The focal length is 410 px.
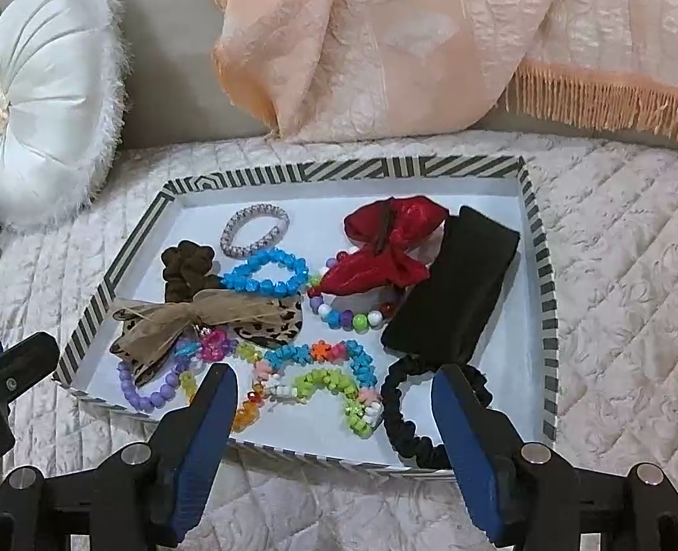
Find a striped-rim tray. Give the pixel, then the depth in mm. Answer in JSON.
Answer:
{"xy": [542, 250], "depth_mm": 226}

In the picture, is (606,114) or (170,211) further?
(170,211)

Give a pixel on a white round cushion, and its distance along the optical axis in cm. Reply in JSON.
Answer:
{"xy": [42, 97], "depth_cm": 37.6}

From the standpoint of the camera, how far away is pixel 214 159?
47.2 cm

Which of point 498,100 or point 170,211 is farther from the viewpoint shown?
point 170,211

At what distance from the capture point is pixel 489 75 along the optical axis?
1.005 feet

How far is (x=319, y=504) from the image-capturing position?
0.19 meters

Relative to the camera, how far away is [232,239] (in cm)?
34.3

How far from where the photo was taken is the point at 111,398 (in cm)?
26.7

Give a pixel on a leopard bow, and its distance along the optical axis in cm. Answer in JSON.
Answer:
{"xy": [200, 318], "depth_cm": 26.5}

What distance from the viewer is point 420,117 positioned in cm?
36.7

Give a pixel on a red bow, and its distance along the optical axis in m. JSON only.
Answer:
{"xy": [384, 250], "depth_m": 0.254}

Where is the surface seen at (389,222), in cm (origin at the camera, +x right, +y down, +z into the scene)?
(3.4, -3.5, 27.2)

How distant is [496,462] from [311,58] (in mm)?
385

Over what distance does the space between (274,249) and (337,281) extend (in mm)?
81

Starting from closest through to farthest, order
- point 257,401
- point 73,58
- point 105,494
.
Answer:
point 105,494 → point 257,401 → point 73,58

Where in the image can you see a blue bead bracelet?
(266, 273)

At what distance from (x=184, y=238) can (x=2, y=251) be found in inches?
16.59

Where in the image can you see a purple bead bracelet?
[149,389]

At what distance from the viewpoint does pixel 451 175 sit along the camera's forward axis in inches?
12.01

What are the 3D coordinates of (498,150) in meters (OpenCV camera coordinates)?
(0.150, -0.116, 0.352)

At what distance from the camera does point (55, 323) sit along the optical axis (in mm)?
343
